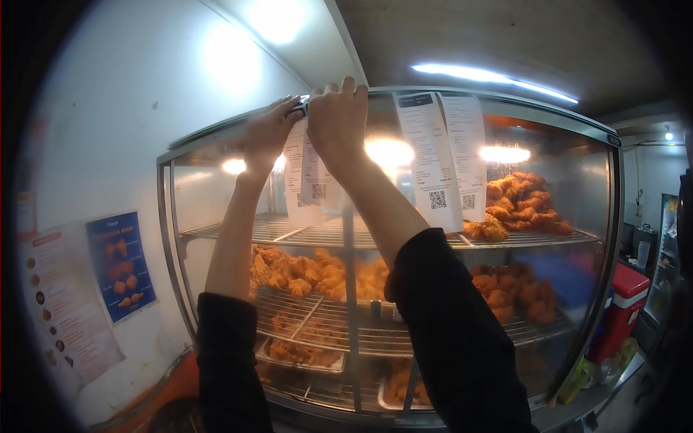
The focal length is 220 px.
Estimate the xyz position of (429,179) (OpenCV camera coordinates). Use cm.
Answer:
(8.7, -5.6, 25.6)

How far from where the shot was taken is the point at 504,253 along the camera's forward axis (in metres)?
0.833

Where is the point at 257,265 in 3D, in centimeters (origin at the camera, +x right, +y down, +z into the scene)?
(-34.4, 13.8, 69.9)

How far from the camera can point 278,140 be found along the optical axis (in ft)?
0.866

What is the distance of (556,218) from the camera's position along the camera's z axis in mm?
360

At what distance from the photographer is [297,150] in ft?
1.000

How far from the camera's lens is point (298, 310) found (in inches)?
27.43

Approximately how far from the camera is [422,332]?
16.8cm

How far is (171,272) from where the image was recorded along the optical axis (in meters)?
0.461

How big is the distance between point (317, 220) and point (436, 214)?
0.560 feet

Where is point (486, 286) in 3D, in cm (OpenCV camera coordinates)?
(35.4, 16.9, 52.1)

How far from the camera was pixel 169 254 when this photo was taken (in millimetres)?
456

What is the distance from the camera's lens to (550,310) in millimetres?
363
